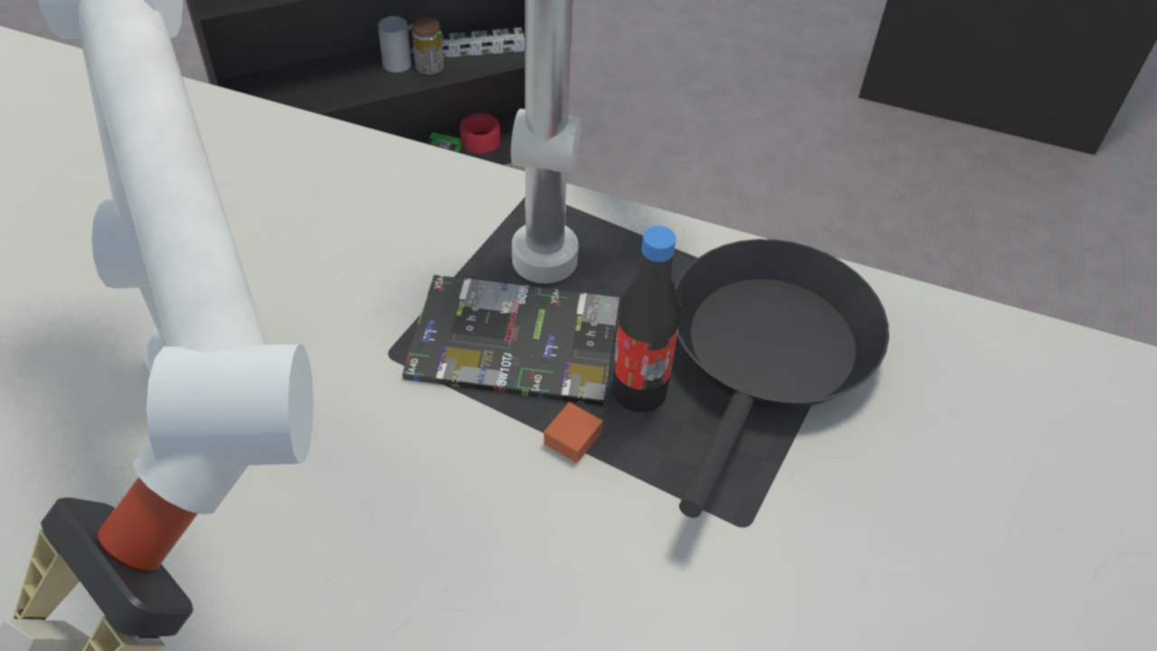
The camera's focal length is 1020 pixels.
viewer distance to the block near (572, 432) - 104 cm.
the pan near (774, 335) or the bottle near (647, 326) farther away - The pan.
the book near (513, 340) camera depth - 113 cm.
